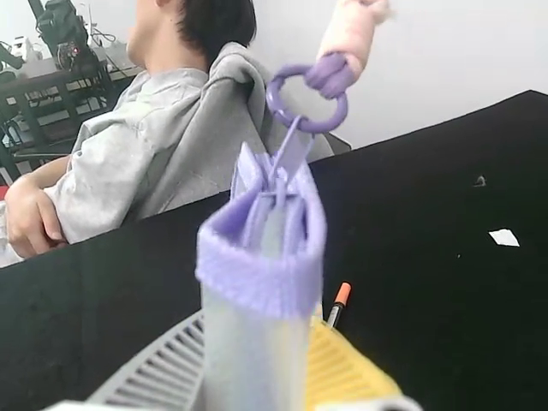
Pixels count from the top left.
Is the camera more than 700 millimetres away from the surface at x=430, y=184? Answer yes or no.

no

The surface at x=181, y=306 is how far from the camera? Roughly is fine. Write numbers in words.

four hundred millimetres

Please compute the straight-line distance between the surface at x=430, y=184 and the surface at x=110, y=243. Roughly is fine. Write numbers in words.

four hundred twenty millimetres

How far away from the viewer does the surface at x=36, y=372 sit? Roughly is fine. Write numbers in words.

three hundred sixty-one millimetres

